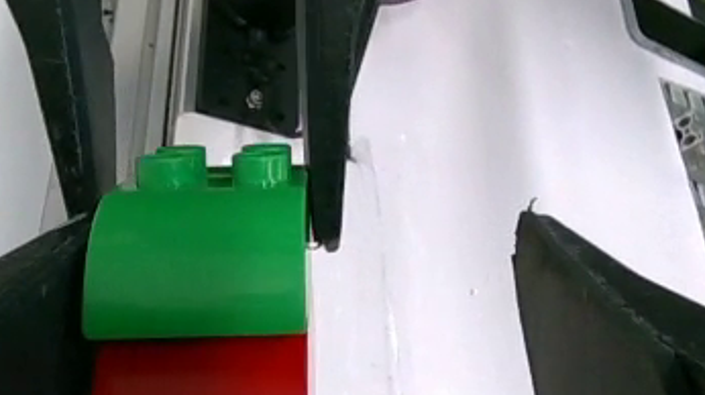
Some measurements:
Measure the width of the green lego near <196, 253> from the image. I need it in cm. About 3.1 cm across.
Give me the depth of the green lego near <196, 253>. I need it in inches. The camera is 4.5 in from the green lego near <196, 253>.
